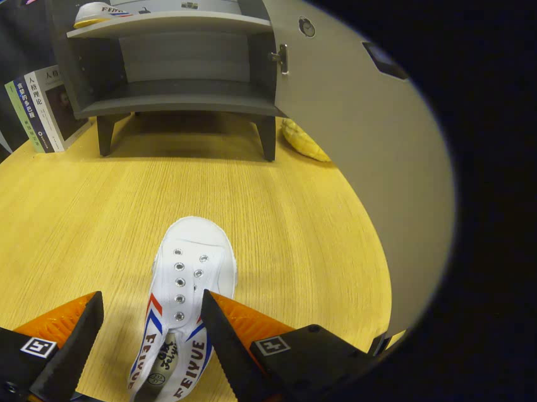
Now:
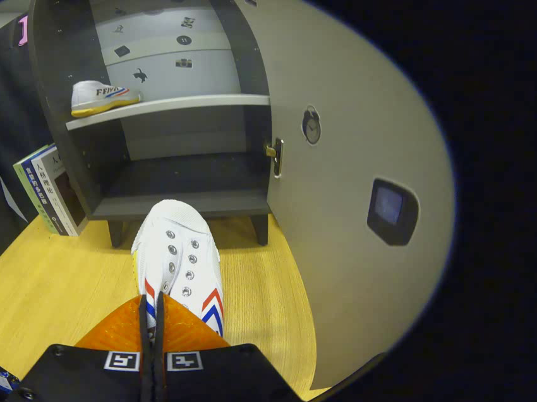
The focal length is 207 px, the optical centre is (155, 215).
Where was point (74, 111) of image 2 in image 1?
[77, 22]
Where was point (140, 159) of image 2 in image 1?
[139, 80]
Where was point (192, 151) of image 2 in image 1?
[194, 75]
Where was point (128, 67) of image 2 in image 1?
[134, 6]
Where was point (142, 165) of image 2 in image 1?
[140, 82]
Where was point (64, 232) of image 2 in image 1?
[50, 148]
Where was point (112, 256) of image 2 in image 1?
[99, 164]
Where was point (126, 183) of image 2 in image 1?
[121, 93]
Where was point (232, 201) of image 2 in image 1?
[237, 101]
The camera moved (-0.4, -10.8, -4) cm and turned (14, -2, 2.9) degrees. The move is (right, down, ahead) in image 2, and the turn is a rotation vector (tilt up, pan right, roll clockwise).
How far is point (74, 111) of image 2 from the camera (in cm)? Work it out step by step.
Match in image 1: (77, 22)
Lens distortion: too large to triangulate
Depth ≈ 27.5 cm
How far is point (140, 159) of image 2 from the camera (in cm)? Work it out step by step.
Match in image 1: (139, 80)
Lens distortion: too large to triangulate
Depth ≈ 57.4 cm
